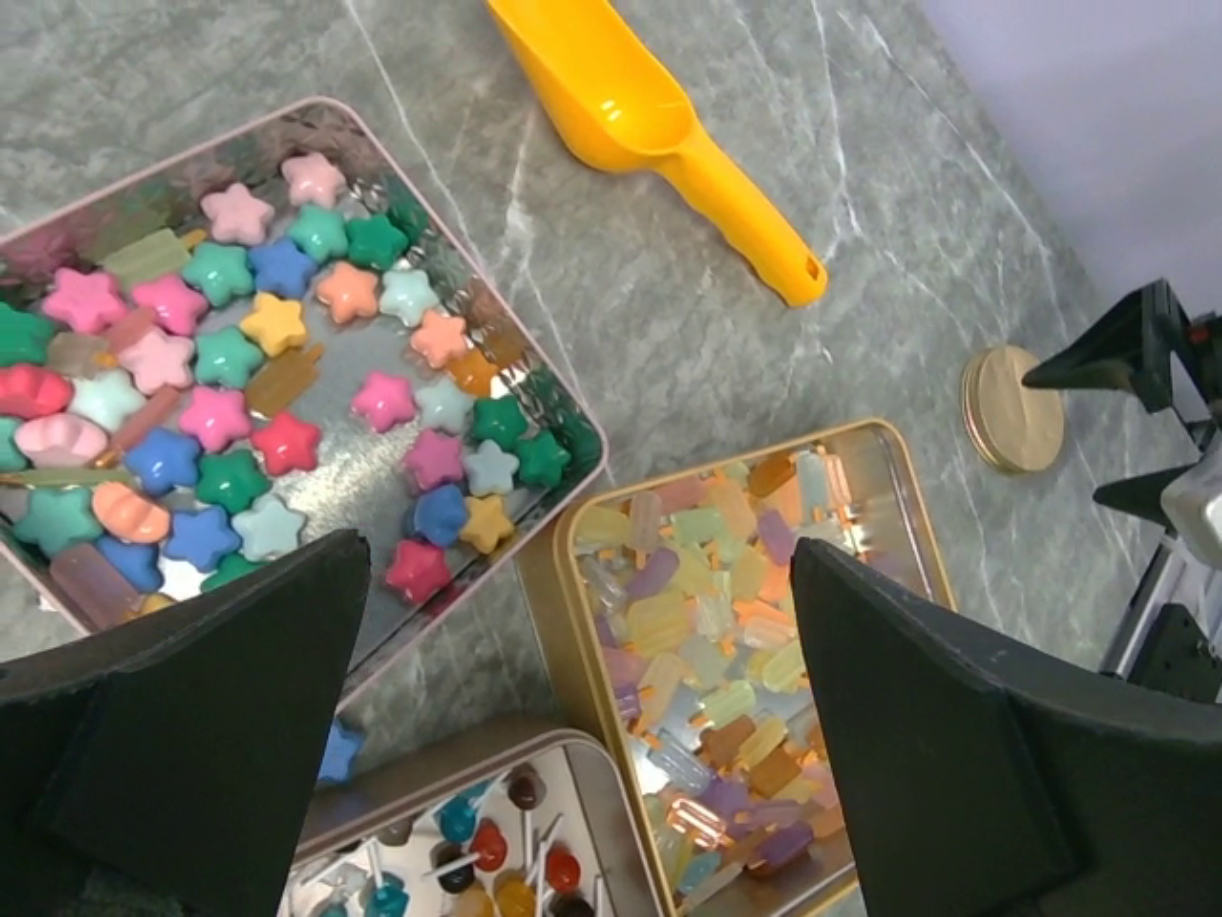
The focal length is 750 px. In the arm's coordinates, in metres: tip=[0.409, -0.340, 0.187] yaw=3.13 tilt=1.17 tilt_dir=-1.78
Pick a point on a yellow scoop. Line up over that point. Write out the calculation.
Yellow scoop: pixel (621, 113)
Spot straight below the gripper: (417, 597)
Gap right in the picture ≈ 0.068 m
Gap up in the picture ≈ 0.220 m
Picture right, in the arm's axes = (cos(yaw), sin(yaw)) = (cos(3.13), sin(3.13)) = (-1.000, 0.012)
Picture up, in the arm's axes = (-sin(yaw), cos(yaw)) = (-0.012, -1.000)
Move = gap right × picture right + gap up × picture up = 0.068 × (-1.000, 0.012) + 0.220 × (-0.012, -1.000) = (-0.071, -0.219) m
Goal = tip + move = (0.409, -0.340) + (-0.071, -0.219) = (0.338, -0.559) m
Length of the move = √((-0.071)² + (-0.219)²) = 0.230 m
Lined up before the move (within 0.02 m)? 0.230 ≥ 0.02, so no
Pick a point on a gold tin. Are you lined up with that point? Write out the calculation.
Gold tin: pixel (888, 507)
Spot straight below the gripper: (417, 597)
Gap right in the picture ≈ 0.227 m
Gap up in the picture ≈ 0.054 m
Picture right, in the arm's axes = (cos(yaw), sin(yaw)) = (cos(3.13), sin(3.13)) = (-1.000, 0.012)
Picture up, in the arm's axes = (-sin(yaw), cos(yaw)) = (-0.012, -1.000)
Move = gap right × picture right + gap up × picture up = 0.227 × (-1.000, 0.012) + 0.054 × (-0.012, -1.000) = (-0.228, -0.051) m
Goal = tip + move = (0.409, -0.340) + (-0.228, -0.051) = (0.181, -0.391) m
Length of the move = √((-0.228)² + (-0.051)²) = 0.234 m
Lined up (within 0.02 m)? 0.234 ≥ 0.02, so no
